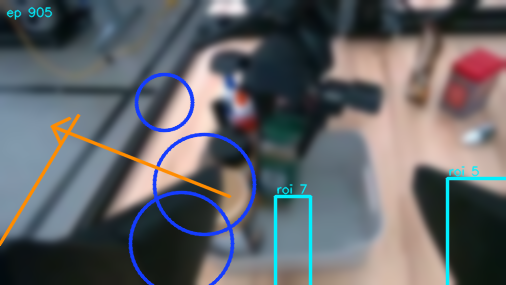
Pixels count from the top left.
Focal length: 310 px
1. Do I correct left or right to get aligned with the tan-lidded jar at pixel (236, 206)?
left
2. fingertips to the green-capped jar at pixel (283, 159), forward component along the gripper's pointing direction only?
approximately 206 mm
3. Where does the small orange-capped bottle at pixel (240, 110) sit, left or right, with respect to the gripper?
left
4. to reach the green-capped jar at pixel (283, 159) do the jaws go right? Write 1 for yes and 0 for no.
0
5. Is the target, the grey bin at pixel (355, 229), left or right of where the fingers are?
right
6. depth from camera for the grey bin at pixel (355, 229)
approximately 359 mm
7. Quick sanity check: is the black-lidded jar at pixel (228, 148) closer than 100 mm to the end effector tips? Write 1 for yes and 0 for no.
0
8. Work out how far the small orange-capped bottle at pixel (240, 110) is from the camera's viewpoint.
approximately 383 mm
